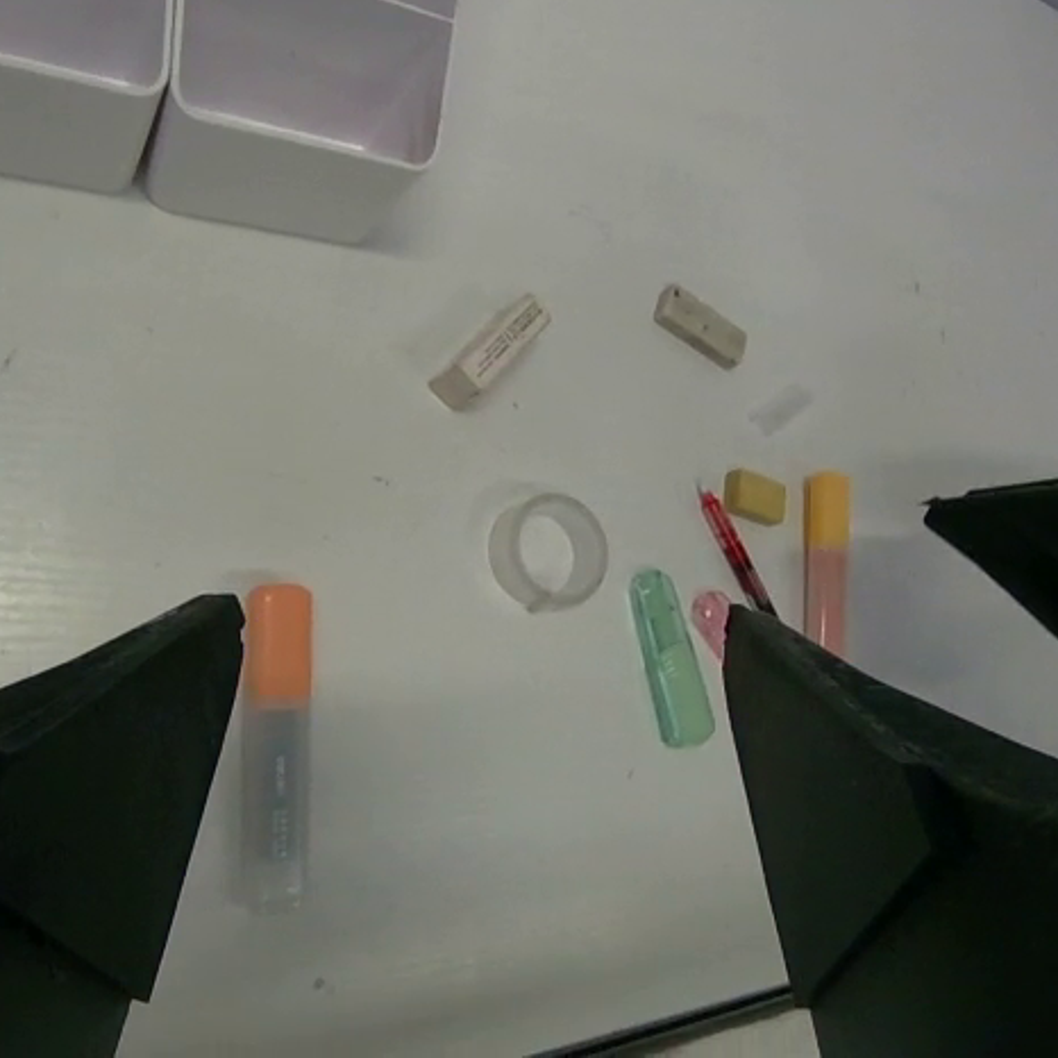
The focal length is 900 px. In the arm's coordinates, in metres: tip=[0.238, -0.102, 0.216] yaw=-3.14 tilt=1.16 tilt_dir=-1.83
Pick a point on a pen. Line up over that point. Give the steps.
Pen: at (718, 518)
Going straight down, the gripper lands at: (208, 664)
Error right in the picture ≈ 0.245 m
Error up in the picture ≈ 0.082 m
Picture right, in the arm's axes = (cos(yaw), sin(yaw)) = (cos(-3.14), sin(-3.14)) = (-1.000, -0.002)
Picture up, in the arm's axes = (-sin(yaw), cos(yaw)) = (0.002, -1.000)
Move = error right × picture right + error up × picture up = 0.245 × (-1.000, -0.002) + 0.082 × (0.002, -1.000) = (-0.245, -0.082) m
Goal = tip + move = (0.238, -0.102) + (-0.245, -0.082) = (-0.007, -0.184) m
Distance to move = √((-0.245)² + (-0.082)²) = 0.258 m
Already lined up (within 0.02 m)? 0.258 ≥ 0.02, so no
